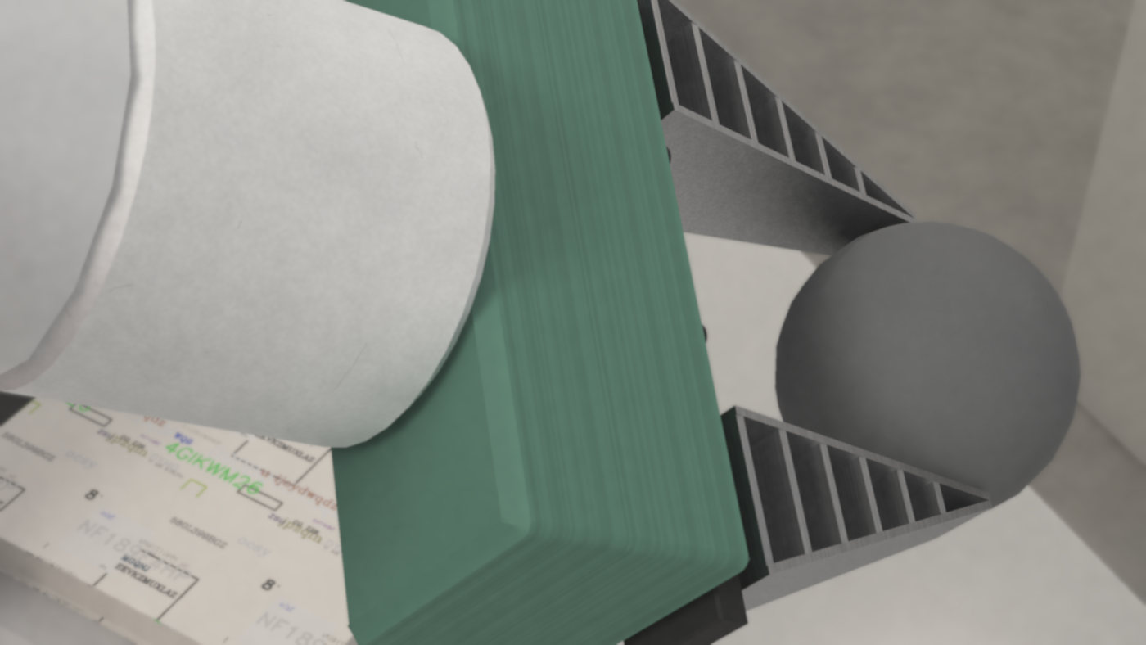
How far into the scene is the ball seen at <933, 355>, counting from the camera? (in cm) Use a full sentence.

The ball seen at <933, 355> is at a depth of 37 cm.

How far into the scene is the spot at pixel <142, 435>, counting from the camera? (in cm) Use a full sentence.

The spot at pixel <142, 435> is at a depth of 70 cm.

How far into the scene is the spot at pixel <211, 510>, counting from the camera? (in cm) Use a full sentence.

The spot at pixel <211, 510> is at a depth of 68 cm.

How far into the scene is the spot at pixel <498, 37>, counting from the camera? (in cm) Use a full sentence.

The spot at pixel <498, 37> is at a depth of 33 cm.

How far into the scene is the spot at pixel <94, 575>, counting from the camera? (in cm) Use a full sentence.

The spot at pixel <94, 575> is at a depth of 65 cm.

How far into the scene is the spot at pixel <74, 440>, counting from the camera? (in cm) Use a full sentence.

The spot at pixel <74, 440> is at a depth of 70 cm.

Between the spot at pixel <971, 509> and the spot at pixel <439, 488>, which is further from where the shot was taken? Use a full sentence.

Of the two, the spot at pixel <439, 488> and the spot at pixel <971, 509>, the farther is the spot at pixel <971, 509>.

